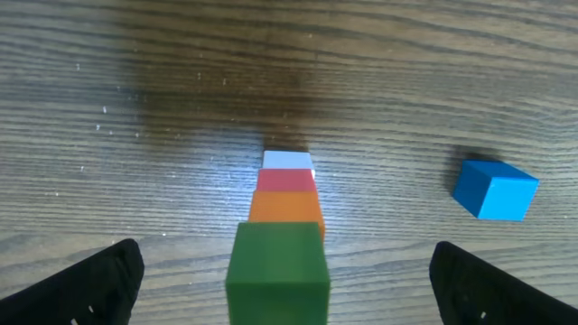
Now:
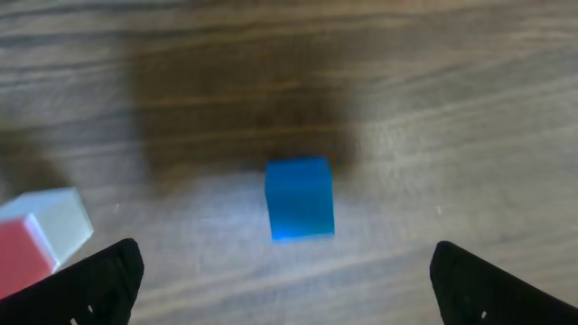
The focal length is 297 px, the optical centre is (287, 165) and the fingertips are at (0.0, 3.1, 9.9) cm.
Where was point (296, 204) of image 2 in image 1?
[509, 193]
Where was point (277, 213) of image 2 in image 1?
[493, 197]
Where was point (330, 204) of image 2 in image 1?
[528, 199]
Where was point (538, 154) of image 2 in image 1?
out of view
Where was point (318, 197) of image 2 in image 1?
[521, 192]
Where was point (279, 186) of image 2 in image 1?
[497, 178]
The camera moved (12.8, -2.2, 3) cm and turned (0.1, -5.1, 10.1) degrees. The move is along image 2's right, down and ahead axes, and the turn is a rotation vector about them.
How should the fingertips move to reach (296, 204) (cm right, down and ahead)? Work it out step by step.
Match in image 1: (509, 193)
Lens distortion: small
Corrected for the turn = (509, 193) rotated by (-0.1, 5.1, -10.1) degrees = (555, 151)
Parallax in x = 555 - 296 = 259 px
Pixels from centre = 555 - 287 = 268 px
Depth = (focal length × move right - pixels from centre × move ahead) / parallax = (297 × 12.8 - 268 × 3) / 259 = (3801.6 - 804) / 259 = 2997.6 / 259 = 11.6 cm
Right of the camera = (x - centre x) × depth / focal length = (296 - 287) × 11.6 / 297 = 0.4 cm
Down from the camera = (y - centre y) × depth / focal length = (204 - 165) × 11.6 / 297 = 1.5 cm
From the fingertips = (right, down, depth) - fingertips = (0.4, 1.5, 11.6) - (0.0, 3.1, 9.9) = (0.4, -1.6, 1.7) cm
Would closing now pinch that exact spot? no
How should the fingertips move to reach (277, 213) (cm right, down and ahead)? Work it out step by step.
Match in image 1: (493, 197)
Lens distortion: small
Corrected for the turn = (493, 197) rotated by (-0.1, 5.1, -10.1) degrees = (537, 158)
Parallax in x = 537 - 277 = 260 px
Pixels from centre = 537 - 287 = 250 px
Depth = (focal length × move right - pixels from centre × move ahead) / parallax = (297 × 12.8 - 250 × 3) / 260 = (3801.6 - 750) / 260 = 3051.6 / 260 = 11.7 cm
Right of the camera = (x - centre x) × depth / focal length = (277 - 287) × 11.7 / 297 = -0.4 cm
Down from the camera = (y - centre y) × depth / focal length = (213 - 165) × 11.7 / 297 = 1.9 cm
From the fingertips = (right, down, depth) - fingertips = (-0.4, 1.9, 11.7) - (0.0, 3.1, 9.9) = (-0.4, -1.2, 1.8) cm
Would closing now pinch that exact spot? no
